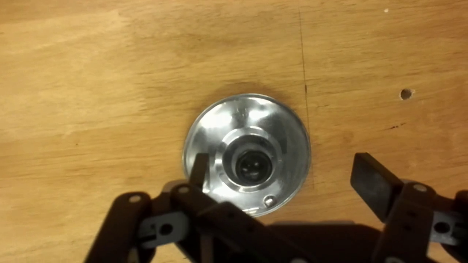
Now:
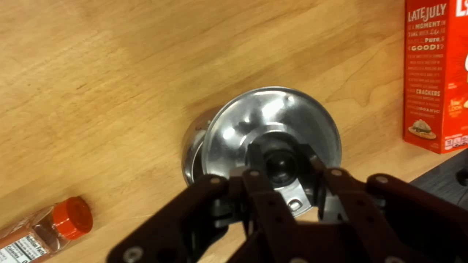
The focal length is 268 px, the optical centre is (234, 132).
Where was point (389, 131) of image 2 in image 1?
out of view
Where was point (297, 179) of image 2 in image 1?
moved
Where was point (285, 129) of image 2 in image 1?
moved
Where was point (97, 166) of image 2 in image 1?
out of view
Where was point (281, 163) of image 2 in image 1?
moved
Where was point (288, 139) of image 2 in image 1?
moved
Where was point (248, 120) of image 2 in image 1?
moved
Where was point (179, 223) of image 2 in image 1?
on the gripper
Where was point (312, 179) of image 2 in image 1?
on the gripper
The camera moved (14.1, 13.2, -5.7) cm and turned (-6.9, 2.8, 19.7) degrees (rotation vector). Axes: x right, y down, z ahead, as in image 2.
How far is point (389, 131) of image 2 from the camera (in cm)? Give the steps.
Match in image 1: out of view, so can't triangulate
Estimated depth: about 37.6 cm
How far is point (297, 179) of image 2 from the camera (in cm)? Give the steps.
Match in image 1: it moved, so can't triangulate
Estimated depth: about 16.8 cm
